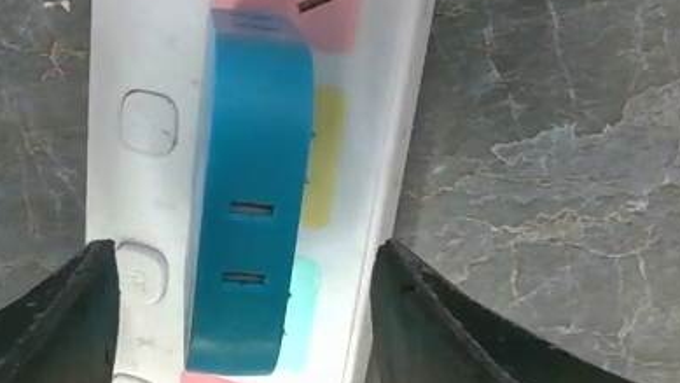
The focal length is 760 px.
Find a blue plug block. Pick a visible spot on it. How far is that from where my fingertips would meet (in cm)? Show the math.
Where the fingertips would meet: at (245, 255), depth ≈ 15.0 cm
Blue plug block: at (259, 58), depth ≈ 13.3 cm
Ahead = object depth - fingertip depth = 13.3 - 15.0 = -1.7 cm
Right of the fingertips ≈ 0.3 cm
Down from the fingertips ≈ -3.6 cm
Distance = √(ahead² + right² + down²) = √((-1.7)² + 0.3² + (-3.6)²) = 4.0 cm
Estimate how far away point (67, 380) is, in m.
0.11
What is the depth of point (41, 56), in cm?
22.8
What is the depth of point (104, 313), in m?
0.13
